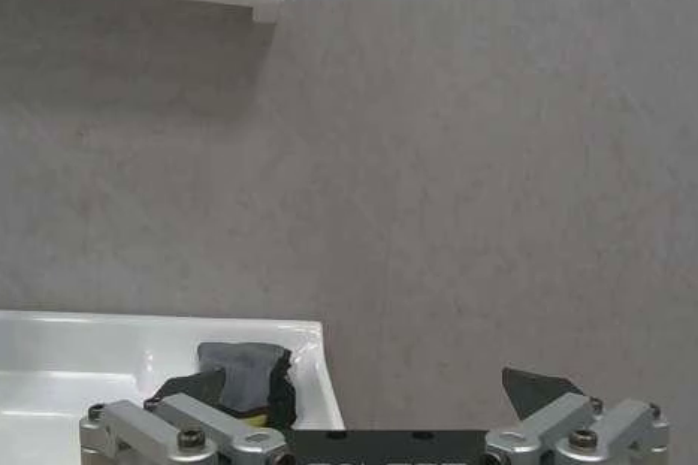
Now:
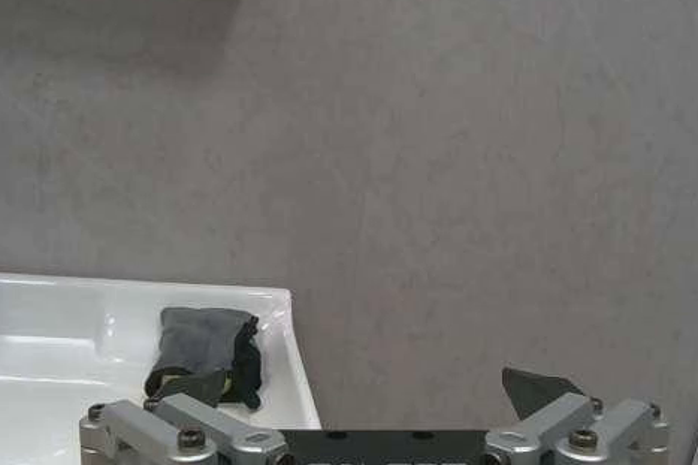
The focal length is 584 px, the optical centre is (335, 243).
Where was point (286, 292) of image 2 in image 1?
[317, 325]
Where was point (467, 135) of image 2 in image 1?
[490, 168]
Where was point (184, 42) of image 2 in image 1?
[216, 89]
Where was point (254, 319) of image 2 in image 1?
[287, 352]
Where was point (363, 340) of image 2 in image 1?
[393, 369]
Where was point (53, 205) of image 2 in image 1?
[94, 247]
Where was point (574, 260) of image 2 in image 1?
[601, 287]
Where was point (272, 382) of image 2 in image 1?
[306, 415]
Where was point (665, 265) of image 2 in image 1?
[694, 289]
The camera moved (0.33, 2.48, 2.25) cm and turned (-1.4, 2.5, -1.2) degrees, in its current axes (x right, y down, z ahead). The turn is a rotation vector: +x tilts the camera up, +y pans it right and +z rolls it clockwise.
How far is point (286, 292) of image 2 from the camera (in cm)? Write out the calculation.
Match in image 1: (317, 325)
Lens distortion: small
Without the rotation = (317, 325) rotated by (1.4, -2.5, 1.2) degrees = (290, 310)
Parallax in y = 310 - 292 = 18 px
Pixels from centre = 310 - 243 = 67 px
Depth = (focal length · move down - pixels from centre · move ahead) / parallax = (584 · 2.48 - 67 · 2.25) / 18 = (1448.32 - 150.75) / 18 = 1297.57 / 18 = 72.1 cm
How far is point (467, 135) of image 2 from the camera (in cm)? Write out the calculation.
Match in image 1: (490, 168)
Lens distortion: small
Without the rotation = (490, 168) rotated by (1.4, -2.5, 1.2) degrees = (465, 157)
Parallax in y = 157 - 135 = 22 px
Pixels from centre = 157 - 243 = -86 px
Depth = (focal length · move down - pixels from centre · move ahead) / parallax = (584 · 2.48 - (-86) · 2.25) / 22 = (1448.32 - (-193.5)) / 22 = 1641.82 / 22 = 74.6 cm
